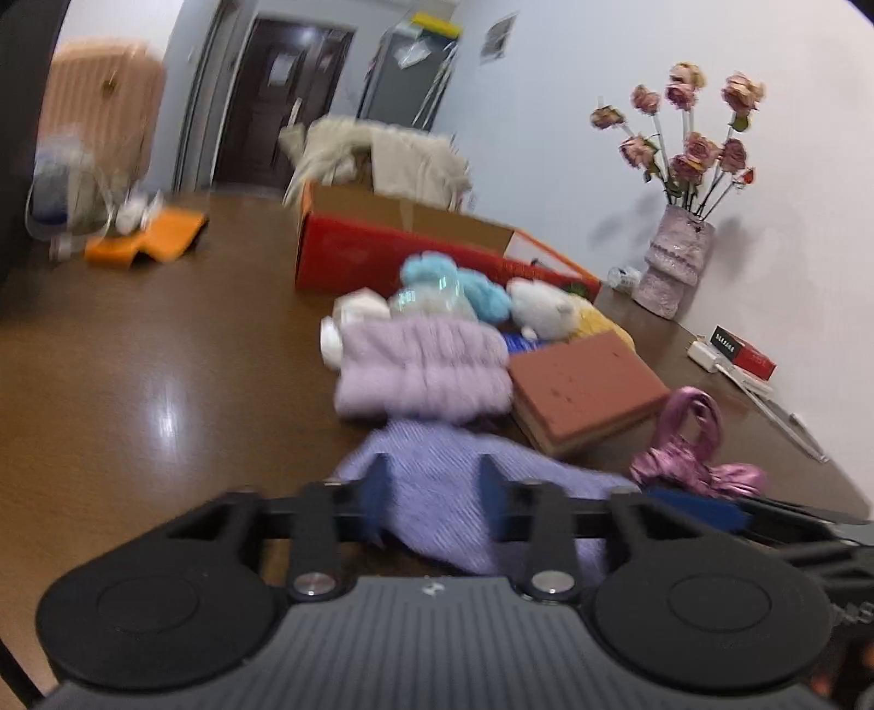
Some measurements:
**Question:** With respect to the fluffy pink cloth at pixel (417, 366), what is the relative position of the box at pixel (359, 235) along the camera's left/right, up/down and forward/back axes?
[A] left by 5.4 cm, down by 10.9 cm and forward by 11.1 cm
[B] right by 5.4 cm, up by 10.9 cm and forward by 11.1 cm
[C] left by 5.4 cm, up by 10.9 cm and forward by 11.1 cm
[D] right by 5.4 cm, down by 10.9 cm and forward by 11.1 cm
**Answer:** [C]

**Question:** Ignoring horizontal offset, is the fluffy pink cloth at pixel (417, 366) down or up from the lilac cloth at pixel (435, 514) in the frame?
[A] down
[B] up
**Answer:** [B]

**Question:** Imagine the robot picked up the lilac cloth at pixel (435, 514) and placed it at the box at pixel (359, 235). Would it have moved the object closer to the camera or farther from the camera?
[A] farther
[B] closer
**Answer:** [A]

